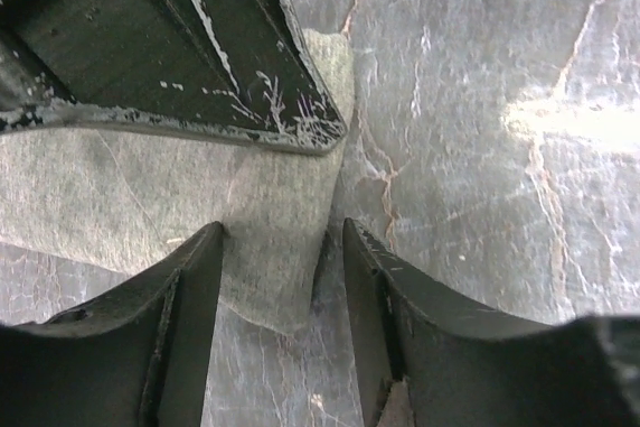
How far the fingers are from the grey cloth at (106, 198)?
9.5 cm.
